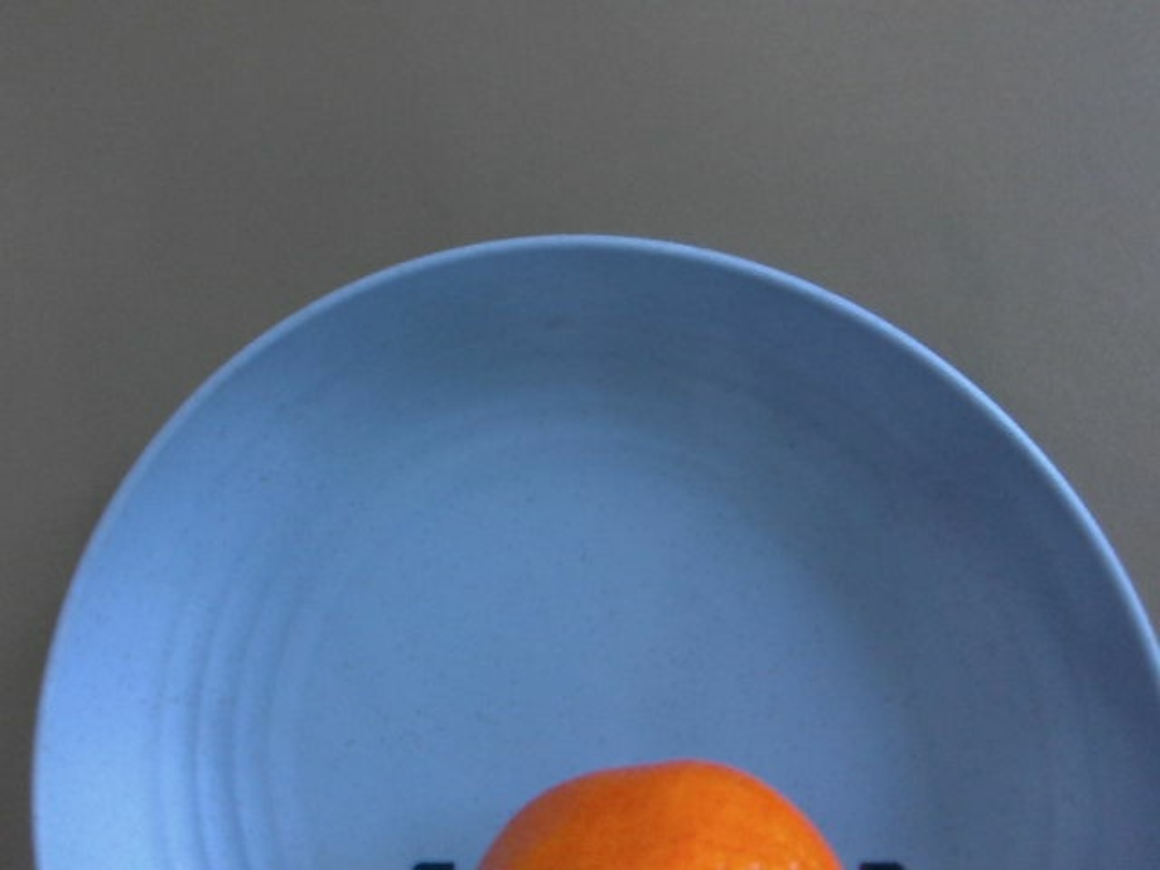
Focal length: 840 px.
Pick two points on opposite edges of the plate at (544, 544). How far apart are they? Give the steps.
Physical span ~ 20.5 cm
Edges: (86, 553), (1113, 553)
Span in the image = 1113 - 86 = 1027 px
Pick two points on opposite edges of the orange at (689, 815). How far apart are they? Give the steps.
Physical span ~ 6.0 cm
Edges: (515, 815), (805, 815)
Span in the image = 805 - 515 = 290 px
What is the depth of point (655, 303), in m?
0.172
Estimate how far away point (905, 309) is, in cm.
18.1
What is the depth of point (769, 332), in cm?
17.1
